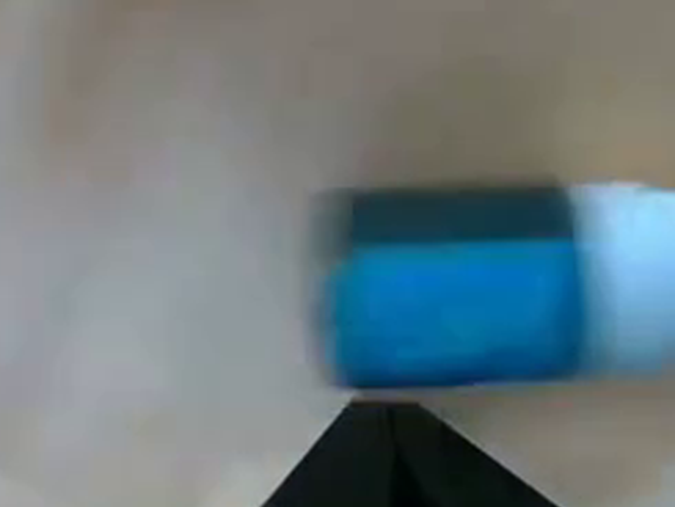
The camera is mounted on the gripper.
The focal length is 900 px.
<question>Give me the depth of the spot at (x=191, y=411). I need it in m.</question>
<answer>Roughly 0.108 m</answer>
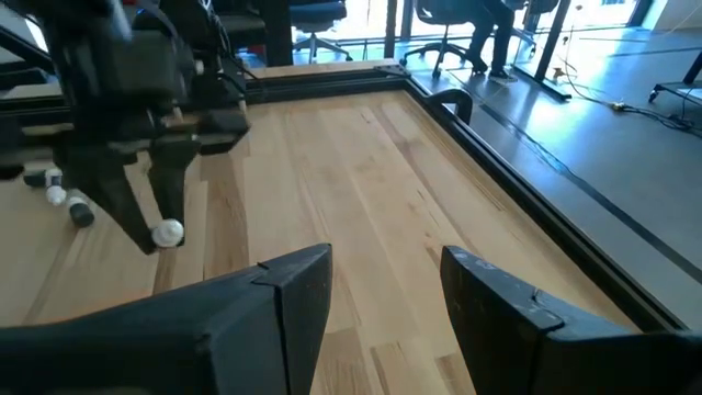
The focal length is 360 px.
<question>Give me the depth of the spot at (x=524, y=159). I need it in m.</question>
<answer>Roughly 2.134 m</answer>
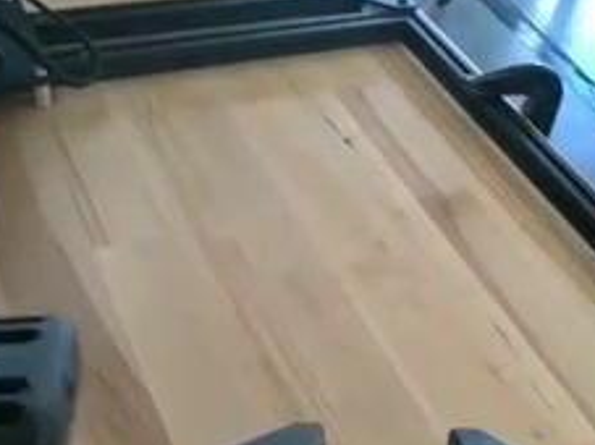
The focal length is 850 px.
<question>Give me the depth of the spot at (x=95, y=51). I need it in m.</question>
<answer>Roughly 0.645 m</answer>
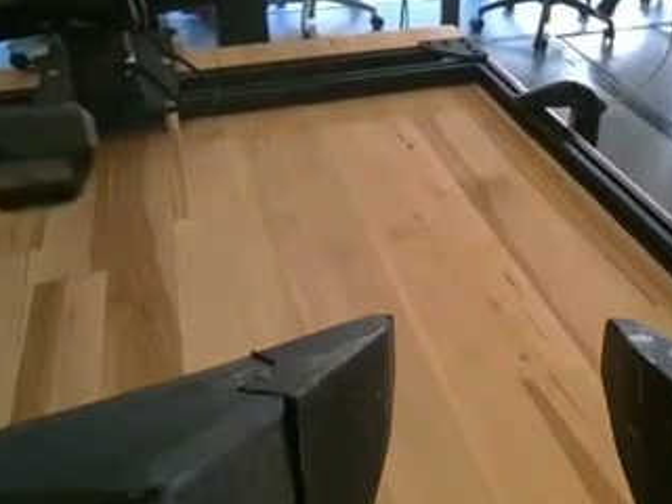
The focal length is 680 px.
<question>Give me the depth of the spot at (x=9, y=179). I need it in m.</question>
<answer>Roughly 0.266 m</answer>
